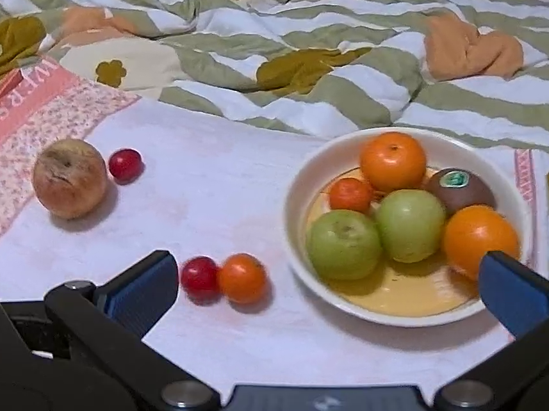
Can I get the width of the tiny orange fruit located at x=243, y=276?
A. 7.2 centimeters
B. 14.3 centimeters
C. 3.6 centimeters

C

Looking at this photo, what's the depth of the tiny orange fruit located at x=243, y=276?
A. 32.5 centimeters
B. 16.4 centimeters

A

